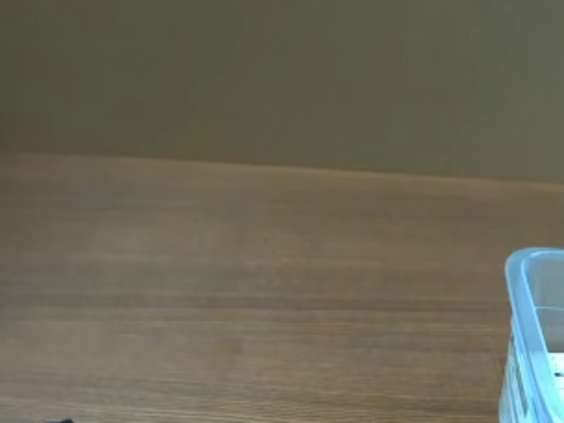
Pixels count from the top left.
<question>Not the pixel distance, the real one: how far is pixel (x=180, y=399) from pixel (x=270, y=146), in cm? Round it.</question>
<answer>33 cm</answer>
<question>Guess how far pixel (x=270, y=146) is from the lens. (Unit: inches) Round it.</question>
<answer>24 in</answer>
